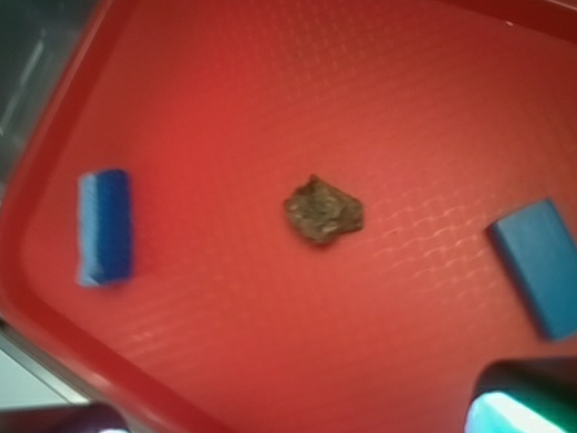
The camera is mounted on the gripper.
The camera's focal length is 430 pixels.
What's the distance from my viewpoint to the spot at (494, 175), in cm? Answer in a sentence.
From the viewpoint of this photo, the spot at (494, 175) is 22.8 centimeters away.
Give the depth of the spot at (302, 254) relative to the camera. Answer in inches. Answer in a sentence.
The camera sees the spot at (302, 254) at a depth of 9.8 inches.
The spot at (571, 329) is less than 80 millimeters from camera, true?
no
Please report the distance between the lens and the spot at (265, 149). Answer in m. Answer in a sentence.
Along the camera's viewing axis, the spot at (265, 149) is 0.269 meters out.
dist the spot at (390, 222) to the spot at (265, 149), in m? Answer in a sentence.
The Euclidean distance from the spot at (390, 222) to the spot at (265, 149) measures 0.089 meters.
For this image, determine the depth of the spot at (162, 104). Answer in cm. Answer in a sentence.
The camera sees the spot at (162, 104) at a depth of 29.1 centimeters.
